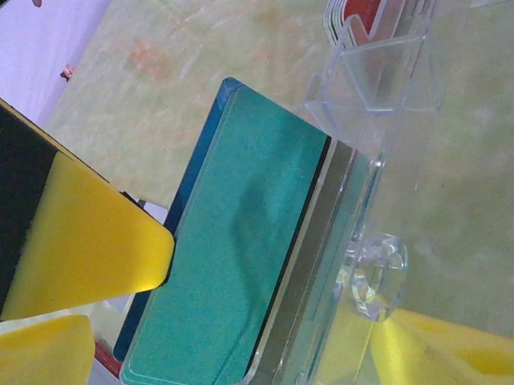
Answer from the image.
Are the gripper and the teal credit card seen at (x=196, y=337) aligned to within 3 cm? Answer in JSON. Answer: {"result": true}
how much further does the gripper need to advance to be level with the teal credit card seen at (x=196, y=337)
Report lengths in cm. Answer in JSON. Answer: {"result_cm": 0.8}
